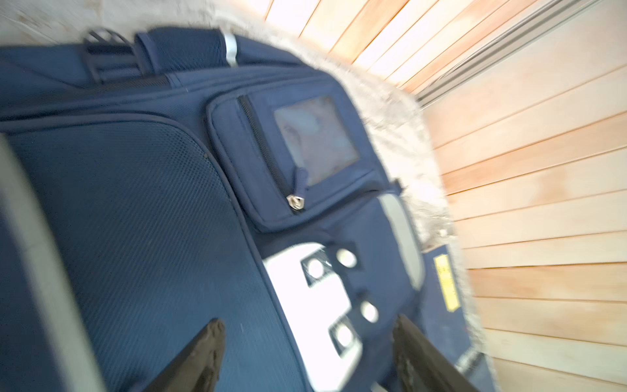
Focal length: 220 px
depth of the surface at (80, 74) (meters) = 0.142
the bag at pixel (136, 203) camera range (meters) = 0.125
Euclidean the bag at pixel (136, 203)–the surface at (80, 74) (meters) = 0.094
